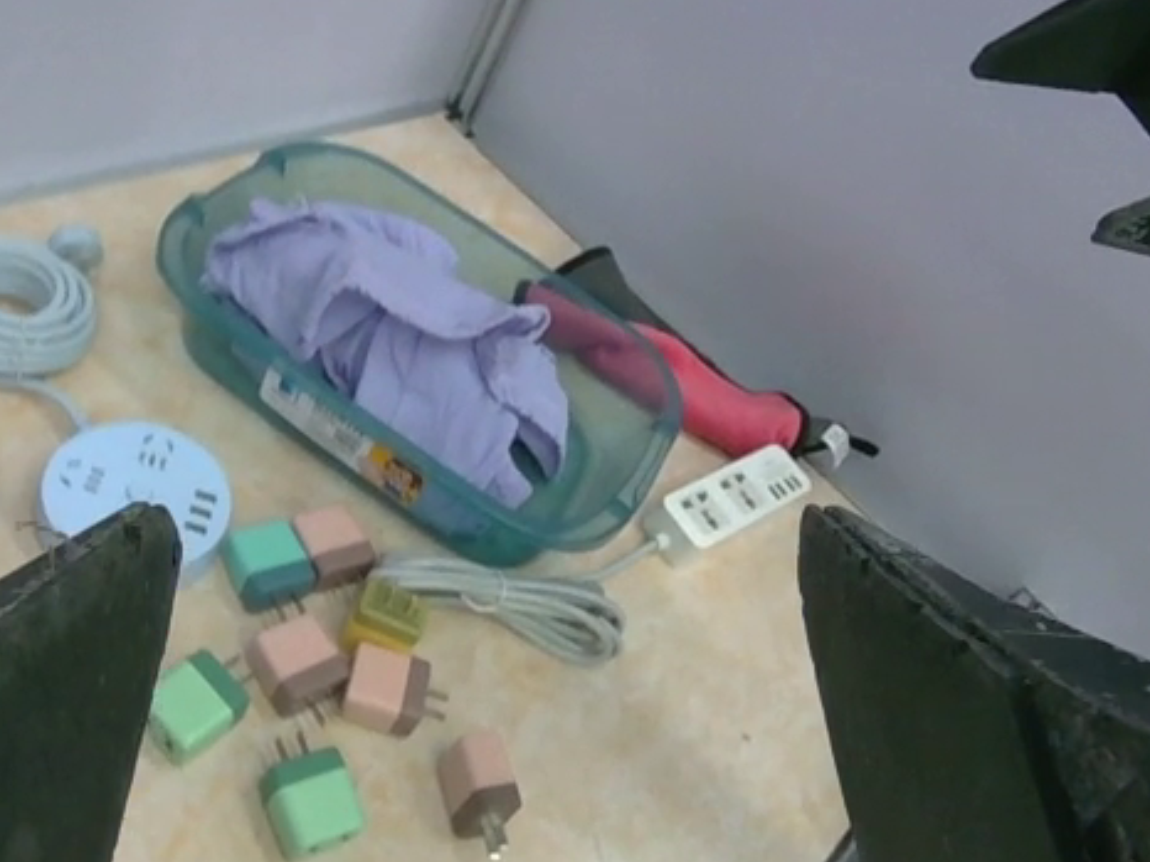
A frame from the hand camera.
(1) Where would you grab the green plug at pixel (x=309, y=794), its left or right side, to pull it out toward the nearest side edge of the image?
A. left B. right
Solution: A. left
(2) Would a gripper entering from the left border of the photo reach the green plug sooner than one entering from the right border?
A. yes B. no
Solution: A. yes
